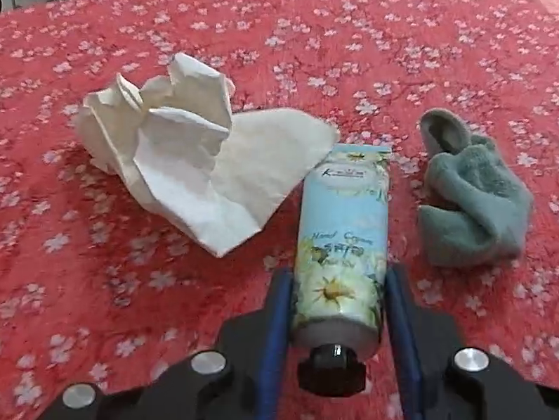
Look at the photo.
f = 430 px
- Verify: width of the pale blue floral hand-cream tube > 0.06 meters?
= No
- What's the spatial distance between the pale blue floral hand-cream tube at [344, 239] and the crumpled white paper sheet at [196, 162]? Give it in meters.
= 0.05
